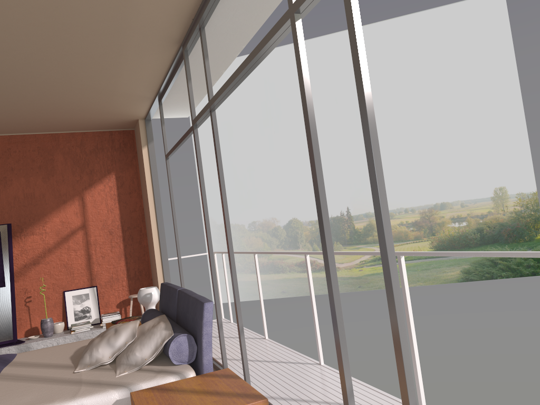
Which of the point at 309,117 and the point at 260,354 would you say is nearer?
the point at 309,117

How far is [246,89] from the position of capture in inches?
961

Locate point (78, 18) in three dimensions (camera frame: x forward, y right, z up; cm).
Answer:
(364, -149, 144)

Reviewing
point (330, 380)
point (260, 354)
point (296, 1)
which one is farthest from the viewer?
point (260, 354)

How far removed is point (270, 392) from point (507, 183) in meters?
20.2

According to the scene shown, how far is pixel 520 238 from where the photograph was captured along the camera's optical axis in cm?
2054

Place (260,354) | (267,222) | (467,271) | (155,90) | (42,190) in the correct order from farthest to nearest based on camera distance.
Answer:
(267,222), (467,271), (42,190), (155,90), (260,354)

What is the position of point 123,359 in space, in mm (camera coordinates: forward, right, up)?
(3038, -954, -1022)

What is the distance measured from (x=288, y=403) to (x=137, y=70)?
3563 millimetres

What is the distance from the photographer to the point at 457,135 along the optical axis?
21.3 metres

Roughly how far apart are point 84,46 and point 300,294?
20.4 metres

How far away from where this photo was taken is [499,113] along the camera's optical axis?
20841 mm

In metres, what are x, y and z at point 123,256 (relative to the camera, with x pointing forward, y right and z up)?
(7.12, -2.24, -0.82)

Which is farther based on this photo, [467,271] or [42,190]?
[467,271]

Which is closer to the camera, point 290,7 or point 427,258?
point 290,7

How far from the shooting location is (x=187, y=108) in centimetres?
665

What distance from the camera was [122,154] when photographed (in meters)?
7.26

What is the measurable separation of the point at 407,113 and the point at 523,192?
616cm

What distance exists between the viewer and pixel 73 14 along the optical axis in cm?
358

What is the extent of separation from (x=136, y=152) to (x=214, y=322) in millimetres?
2893

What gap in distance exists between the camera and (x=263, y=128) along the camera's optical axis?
79.0 feet

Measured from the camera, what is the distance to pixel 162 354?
3.27 m

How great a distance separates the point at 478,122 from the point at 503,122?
106 centimetres
